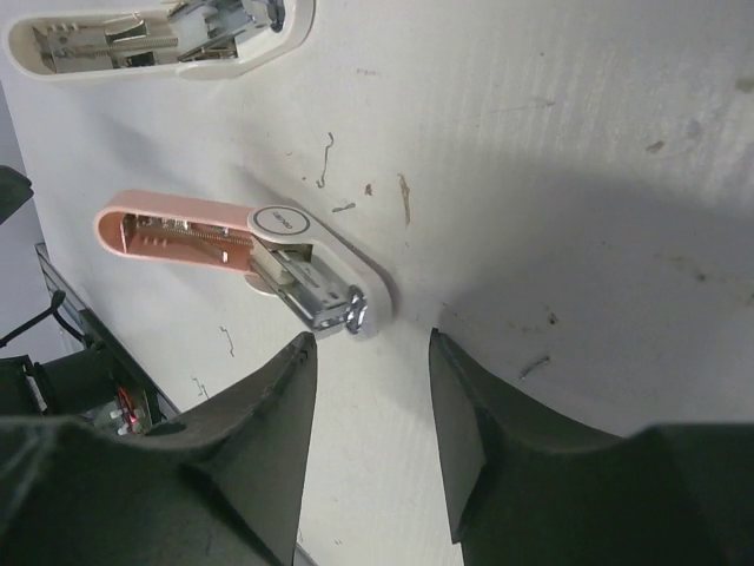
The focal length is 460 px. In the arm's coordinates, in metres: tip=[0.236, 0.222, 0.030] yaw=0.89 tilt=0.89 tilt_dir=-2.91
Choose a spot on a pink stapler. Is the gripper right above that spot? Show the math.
Pink stapler: pixel (286, 254)
Going straight down, the gripper lands at: (406, 324)
Offset right in the picture ≈ -0.041 m
Offset up in the picture ≈ 0.021 m
Picture right, in the arm's axes = (cos(yaw), sin(yaw)) = (cos(0.89), sin(0.89)) = (0.629, 0.777)
Picture up, in the arm's axes = (-sin(yaw), cos(yaw)) = (-0.777, 0.629)
Move = offset right × picture right + offset up × picture up = -0.041 × (0.629, 0.777) + 0.021 × (-0.777, 0.629) = (-0.042, -0.019) m
Target = tip + move = (0.236, 0.222) + (-0.042, -0.019) = (0.194, 0.203) m
Length of the move = √((-0.042)² + (-0.019)²) = 0.046 m
Lined up (within 0.02 m)? 0.046 ≥ 0.02, so no
